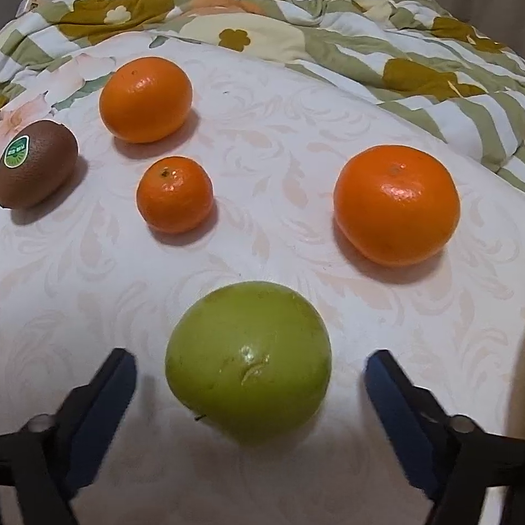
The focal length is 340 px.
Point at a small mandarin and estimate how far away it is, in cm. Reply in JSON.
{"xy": [174, 194], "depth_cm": 14.4}
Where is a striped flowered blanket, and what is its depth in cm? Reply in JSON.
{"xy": [302, 18], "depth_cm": 64.0}
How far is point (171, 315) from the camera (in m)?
0.147
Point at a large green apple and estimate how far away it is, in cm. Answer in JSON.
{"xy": [248, 363], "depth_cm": 8.9}
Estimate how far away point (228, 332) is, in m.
0.093
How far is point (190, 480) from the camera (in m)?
0.113
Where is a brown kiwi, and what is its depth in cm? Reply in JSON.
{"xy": [36, 173], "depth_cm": 15.9}
